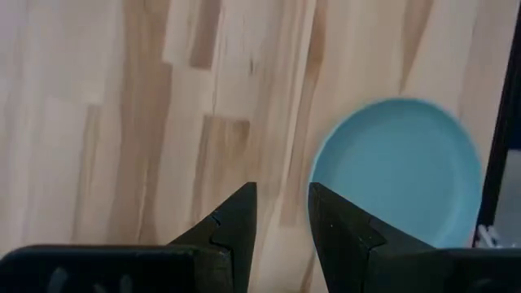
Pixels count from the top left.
how far the teal plate at (396, 161) from gripper fingers
Answer:
Looks like 212 mm.
